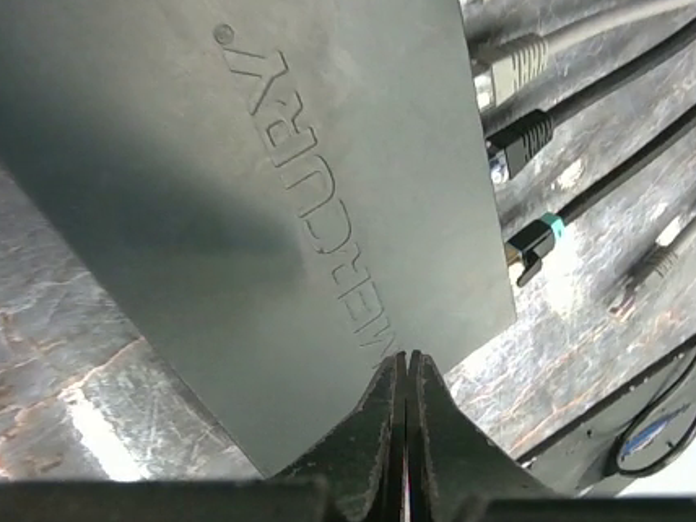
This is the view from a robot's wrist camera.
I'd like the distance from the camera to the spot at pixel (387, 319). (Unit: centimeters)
18.6cm
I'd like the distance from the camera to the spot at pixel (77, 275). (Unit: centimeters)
16.1cm
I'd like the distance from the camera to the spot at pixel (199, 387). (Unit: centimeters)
16.2cm
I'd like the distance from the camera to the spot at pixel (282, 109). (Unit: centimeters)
13.7cm
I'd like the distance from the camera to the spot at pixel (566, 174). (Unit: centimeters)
23.6cm
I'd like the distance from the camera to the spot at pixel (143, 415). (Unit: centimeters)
19.1cm
